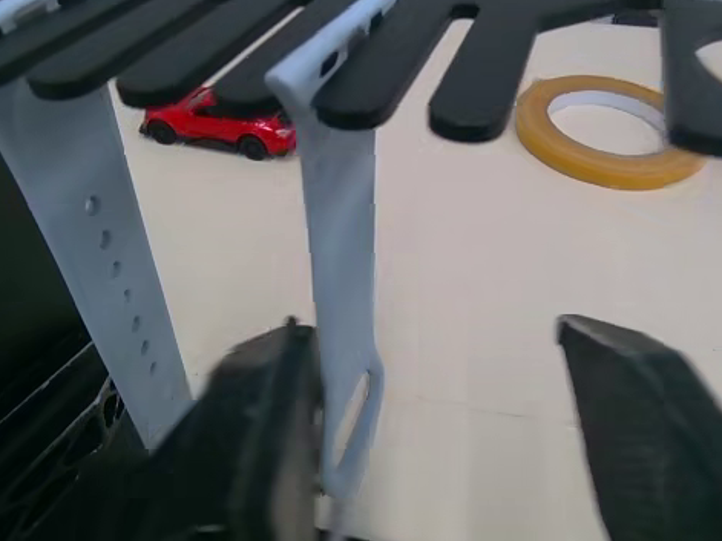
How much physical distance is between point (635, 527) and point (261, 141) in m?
0.30

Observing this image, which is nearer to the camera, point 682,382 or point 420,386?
point 682,382

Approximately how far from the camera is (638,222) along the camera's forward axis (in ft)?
1.04

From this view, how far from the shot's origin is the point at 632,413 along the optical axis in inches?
2.88

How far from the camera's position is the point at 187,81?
6.5 cm

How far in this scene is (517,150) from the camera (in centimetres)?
36.4

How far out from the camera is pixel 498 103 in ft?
0.20

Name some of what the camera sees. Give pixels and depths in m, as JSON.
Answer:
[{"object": "black sheet-metal stand", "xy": [232, 23], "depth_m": 0.074}]

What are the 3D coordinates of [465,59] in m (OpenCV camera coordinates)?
(0.012, -0.024, 0.068)

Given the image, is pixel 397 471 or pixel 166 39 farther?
pixel 397 471

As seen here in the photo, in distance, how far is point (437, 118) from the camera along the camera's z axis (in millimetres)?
60

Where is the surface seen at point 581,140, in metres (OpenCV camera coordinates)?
(0.136, -0.080, 0.368)

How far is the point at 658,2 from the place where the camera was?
3.38 inches

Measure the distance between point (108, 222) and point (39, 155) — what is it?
0.02 meters

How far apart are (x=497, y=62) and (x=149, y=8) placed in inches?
1.79

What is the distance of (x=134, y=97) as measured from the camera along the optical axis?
0.06 meters

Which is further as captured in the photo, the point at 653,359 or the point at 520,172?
the point at 520,172

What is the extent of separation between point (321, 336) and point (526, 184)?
0.889 ft
